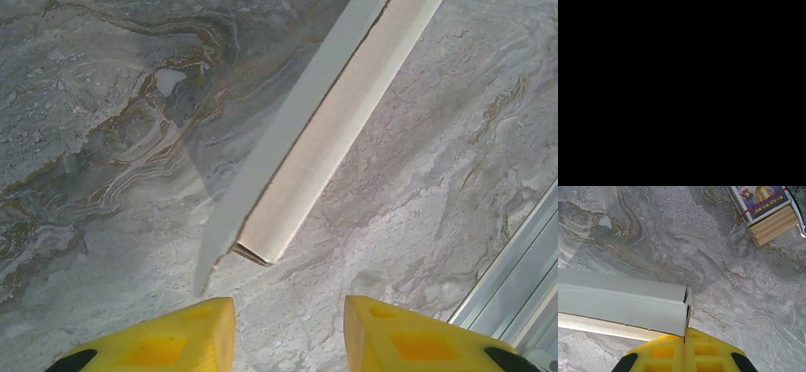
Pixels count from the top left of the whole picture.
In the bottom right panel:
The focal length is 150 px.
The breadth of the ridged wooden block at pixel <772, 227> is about 2.9 centimetres.
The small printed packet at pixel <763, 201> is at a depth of 19.9 centimetres.
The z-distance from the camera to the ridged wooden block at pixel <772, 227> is 20.4 centimetres.
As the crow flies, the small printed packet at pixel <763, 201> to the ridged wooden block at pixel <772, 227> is 3.6 centimetres.
